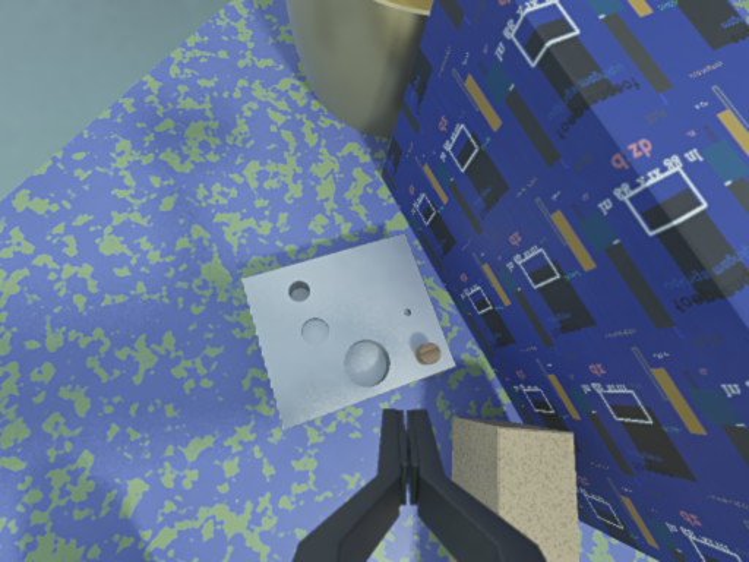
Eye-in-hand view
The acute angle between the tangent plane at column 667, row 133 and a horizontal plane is 0 deg.
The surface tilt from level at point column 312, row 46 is 84 deg.
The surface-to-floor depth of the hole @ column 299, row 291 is 2 cm.
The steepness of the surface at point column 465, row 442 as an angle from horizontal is 90 deg.
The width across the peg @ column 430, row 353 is 1 cm.
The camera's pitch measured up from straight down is 17 deg.
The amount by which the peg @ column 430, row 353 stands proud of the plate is 1 cm.
